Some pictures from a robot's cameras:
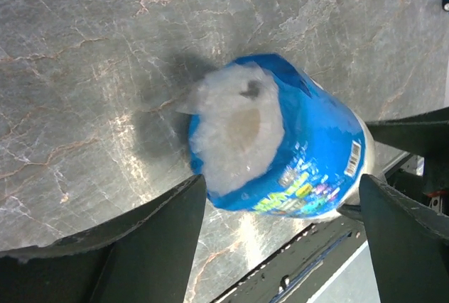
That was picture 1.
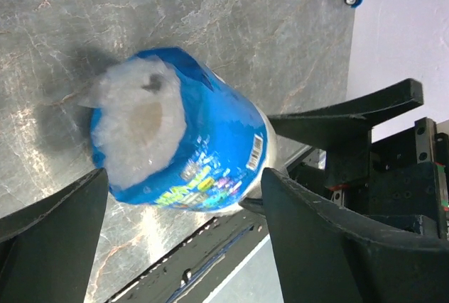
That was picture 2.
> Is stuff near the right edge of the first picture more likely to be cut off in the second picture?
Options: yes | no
no
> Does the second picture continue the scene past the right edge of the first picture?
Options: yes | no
yes
